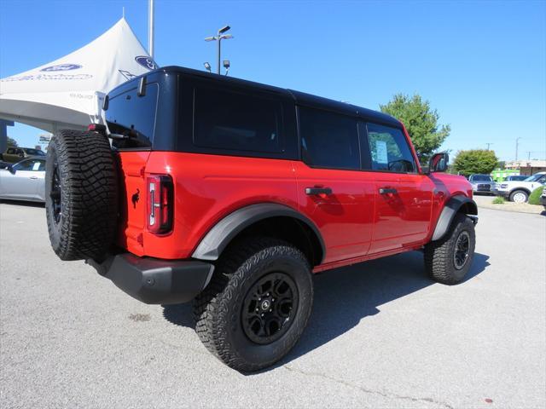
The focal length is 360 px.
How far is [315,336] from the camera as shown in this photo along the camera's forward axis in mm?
3059

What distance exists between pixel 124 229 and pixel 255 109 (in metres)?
1.26

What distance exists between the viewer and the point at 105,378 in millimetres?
2305

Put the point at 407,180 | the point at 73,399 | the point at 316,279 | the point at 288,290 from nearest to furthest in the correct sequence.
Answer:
the point at 73,399 → the point at 288,290 → the point at 407,180 → the point at 316,279

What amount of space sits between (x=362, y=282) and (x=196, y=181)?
3.06 m

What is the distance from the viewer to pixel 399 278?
4.82 m

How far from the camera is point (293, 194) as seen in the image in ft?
8.86

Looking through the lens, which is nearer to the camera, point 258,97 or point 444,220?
point 258,97

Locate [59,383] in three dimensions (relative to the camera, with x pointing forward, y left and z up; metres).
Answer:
(2.23, 1.32, -1.10)

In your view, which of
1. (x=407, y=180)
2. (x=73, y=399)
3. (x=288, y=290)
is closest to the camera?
(x=73, y=399)

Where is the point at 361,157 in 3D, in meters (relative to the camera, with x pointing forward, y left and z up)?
(3.43, -0.83, 0.45)

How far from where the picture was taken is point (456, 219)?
458 centimetres

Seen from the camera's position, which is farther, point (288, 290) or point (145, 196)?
point (288, 290)

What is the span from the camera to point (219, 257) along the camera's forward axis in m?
2.41

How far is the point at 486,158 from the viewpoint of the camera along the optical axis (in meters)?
55.7

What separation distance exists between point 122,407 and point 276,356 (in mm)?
1017

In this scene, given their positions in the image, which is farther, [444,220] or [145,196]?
[444,220]

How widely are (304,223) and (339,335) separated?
1079 mm

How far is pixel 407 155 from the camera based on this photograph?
407 centimetres

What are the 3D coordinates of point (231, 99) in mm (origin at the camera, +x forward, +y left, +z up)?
(2510, 287, 730)

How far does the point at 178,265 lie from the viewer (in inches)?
84.7

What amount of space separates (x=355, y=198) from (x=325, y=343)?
4.06ft

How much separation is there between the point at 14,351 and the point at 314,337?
2.22 metres
